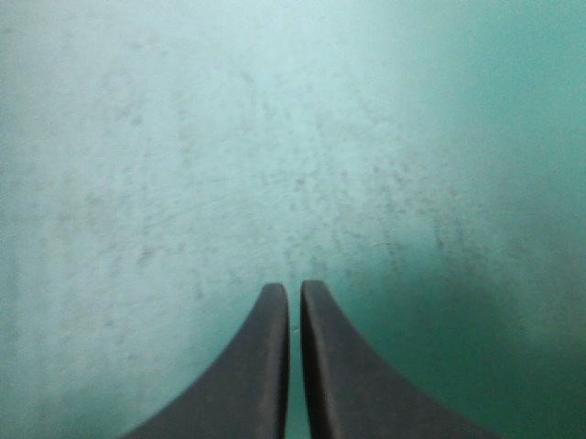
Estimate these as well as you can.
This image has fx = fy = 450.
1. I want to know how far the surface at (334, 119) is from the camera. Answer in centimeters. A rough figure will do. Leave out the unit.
36
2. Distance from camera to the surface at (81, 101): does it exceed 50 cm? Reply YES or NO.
NO.
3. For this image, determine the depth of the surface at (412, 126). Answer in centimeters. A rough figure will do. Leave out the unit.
40
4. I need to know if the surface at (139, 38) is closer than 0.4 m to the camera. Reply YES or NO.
YES.
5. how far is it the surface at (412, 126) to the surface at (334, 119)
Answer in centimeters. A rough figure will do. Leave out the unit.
8
